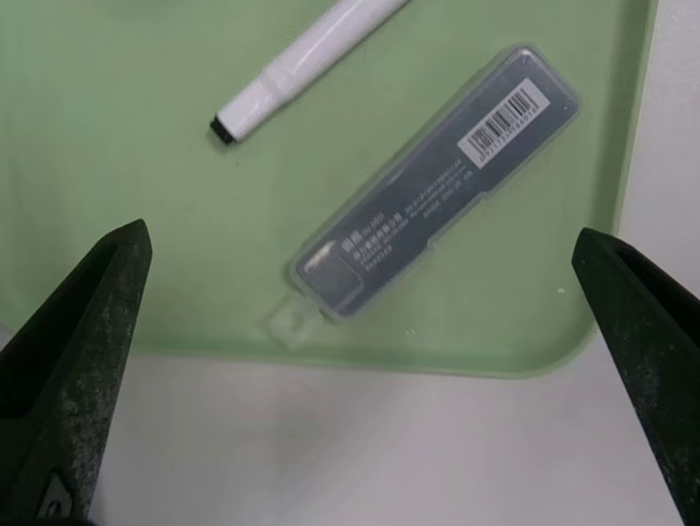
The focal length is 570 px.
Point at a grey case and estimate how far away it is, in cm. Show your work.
Pixel: (434, 181)
Endpoints: (306, 295), (554, 69)
Size in pixels = √((554 - 306)² + (295 - 69)²) = 336 px
Actual size ≈ 12.7 cm
Depth = focal length × actual size / size in pixels = 570 × 12.7 / 336 = 21.5 cm
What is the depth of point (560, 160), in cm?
22.6
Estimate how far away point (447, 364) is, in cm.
25.4
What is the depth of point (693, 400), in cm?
8.4
